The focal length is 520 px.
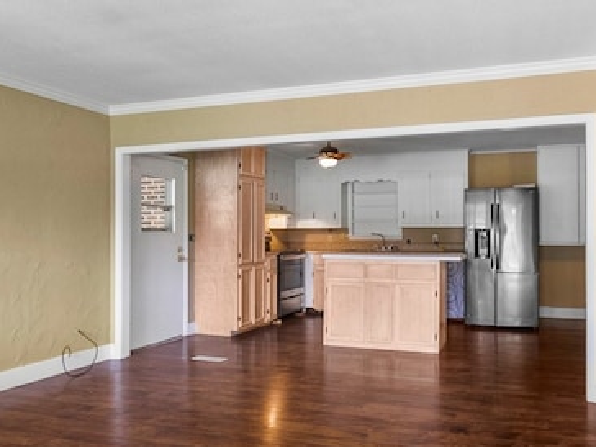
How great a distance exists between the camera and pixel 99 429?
3469 millimetres

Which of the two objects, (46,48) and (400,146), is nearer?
(46,48)

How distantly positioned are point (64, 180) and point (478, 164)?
16.9 feet

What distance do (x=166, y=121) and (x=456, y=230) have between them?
14.2 ft

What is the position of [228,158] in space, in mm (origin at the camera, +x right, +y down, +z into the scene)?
(-773, -764, 6132)

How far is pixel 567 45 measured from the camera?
3160mm

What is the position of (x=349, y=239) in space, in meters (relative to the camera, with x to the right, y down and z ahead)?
(0.82, 0.24, 7.94)

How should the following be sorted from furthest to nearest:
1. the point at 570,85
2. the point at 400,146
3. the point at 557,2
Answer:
the point at 400,146
the point at 570,85
the point at 557,2

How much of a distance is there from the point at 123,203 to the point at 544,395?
4.08 metres

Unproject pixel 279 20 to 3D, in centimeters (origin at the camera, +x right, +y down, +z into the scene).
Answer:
(-10, -117, 299)

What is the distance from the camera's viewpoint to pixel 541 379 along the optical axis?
405 cm

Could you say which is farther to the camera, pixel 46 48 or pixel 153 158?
pixel 153 158

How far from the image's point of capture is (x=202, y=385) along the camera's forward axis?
427cm

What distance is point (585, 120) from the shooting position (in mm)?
3445

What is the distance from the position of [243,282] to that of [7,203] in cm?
257

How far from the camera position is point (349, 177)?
7.68 metres

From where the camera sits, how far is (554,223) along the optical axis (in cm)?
639

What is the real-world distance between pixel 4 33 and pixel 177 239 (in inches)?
121

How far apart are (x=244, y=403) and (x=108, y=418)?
2.86 ft

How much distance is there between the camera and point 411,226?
7.40m

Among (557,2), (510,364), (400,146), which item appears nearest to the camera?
(557,2)

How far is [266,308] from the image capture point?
21.9ft
